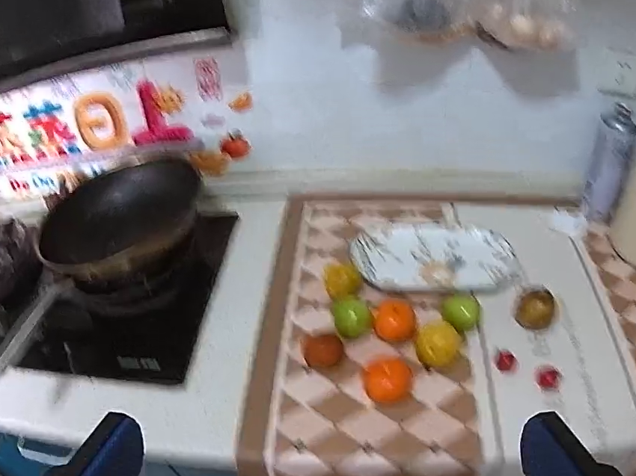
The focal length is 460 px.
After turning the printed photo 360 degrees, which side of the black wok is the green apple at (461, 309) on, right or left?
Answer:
Right
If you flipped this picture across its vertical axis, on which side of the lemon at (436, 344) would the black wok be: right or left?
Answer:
Right
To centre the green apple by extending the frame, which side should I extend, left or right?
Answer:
Right
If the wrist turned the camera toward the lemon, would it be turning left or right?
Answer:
Right
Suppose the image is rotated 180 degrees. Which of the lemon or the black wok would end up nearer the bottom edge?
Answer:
The black wok
